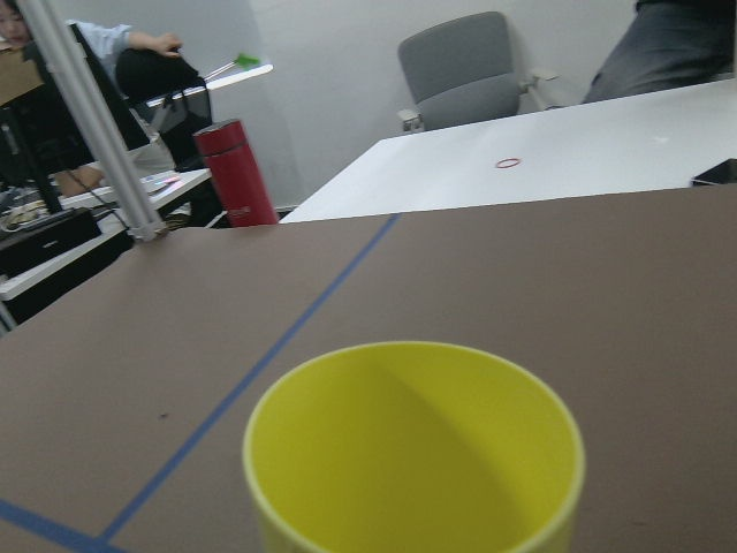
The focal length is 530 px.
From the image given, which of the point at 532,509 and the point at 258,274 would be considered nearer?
the point at 532,509

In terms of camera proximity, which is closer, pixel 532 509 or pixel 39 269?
pixel 532 509

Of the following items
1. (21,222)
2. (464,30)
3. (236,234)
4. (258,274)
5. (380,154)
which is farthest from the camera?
(464,30)

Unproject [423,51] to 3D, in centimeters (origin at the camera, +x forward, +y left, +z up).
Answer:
(224.3, -22.9, 95.5)

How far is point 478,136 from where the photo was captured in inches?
44.54

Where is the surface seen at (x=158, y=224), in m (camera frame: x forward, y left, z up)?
(0.786, 0.309, 0.080)

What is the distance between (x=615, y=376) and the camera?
0.290 metres

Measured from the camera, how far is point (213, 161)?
0.729m

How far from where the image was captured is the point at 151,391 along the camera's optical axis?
41.7 cm

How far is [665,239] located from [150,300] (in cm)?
49.2

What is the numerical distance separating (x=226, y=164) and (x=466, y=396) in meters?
0.641

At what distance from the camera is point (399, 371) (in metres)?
0.156

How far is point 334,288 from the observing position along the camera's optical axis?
0.473 meters

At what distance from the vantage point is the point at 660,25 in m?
1.148

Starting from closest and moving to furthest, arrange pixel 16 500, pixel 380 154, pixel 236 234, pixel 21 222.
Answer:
pixel 16 500
pixel 236 234
pixel 380 154
pixel 21 222

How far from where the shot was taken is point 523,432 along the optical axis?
0.138 meters

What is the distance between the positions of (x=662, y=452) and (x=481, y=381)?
147 mm

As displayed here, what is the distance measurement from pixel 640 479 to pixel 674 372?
72 millimetres

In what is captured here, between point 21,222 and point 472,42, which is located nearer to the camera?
point 21,222

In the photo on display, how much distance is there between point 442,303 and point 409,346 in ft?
0.820

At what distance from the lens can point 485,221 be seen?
0.501 m

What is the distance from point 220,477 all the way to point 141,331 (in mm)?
253

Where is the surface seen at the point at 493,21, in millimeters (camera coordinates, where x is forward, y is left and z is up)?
(2237, -523, 1079)
